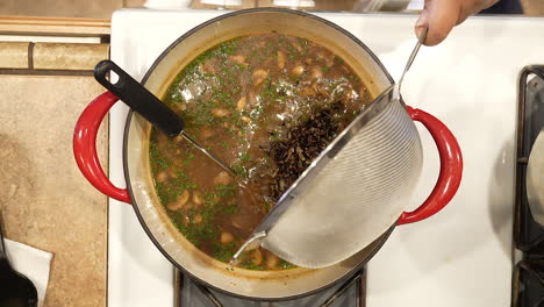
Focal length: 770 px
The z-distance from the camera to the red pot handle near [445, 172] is 744 mm.
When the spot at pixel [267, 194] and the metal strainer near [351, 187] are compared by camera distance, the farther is the spot at pixel [267, 194].
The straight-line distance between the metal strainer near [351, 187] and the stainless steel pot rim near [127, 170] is 231 mm.
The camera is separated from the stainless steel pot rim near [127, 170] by 758 mm.
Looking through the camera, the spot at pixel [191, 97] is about 810 mm away.
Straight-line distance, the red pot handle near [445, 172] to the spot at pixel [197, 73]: 277 mm.
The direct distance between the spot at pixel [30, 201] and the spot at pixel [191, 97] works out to 249 mm.
